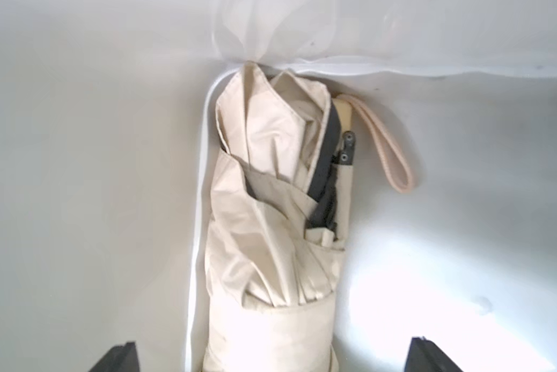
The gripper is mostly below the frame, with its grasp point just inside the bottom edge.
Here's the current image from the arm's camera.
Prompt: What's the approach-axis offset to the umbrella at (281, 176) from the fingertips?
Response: About 7.2 centimetres.

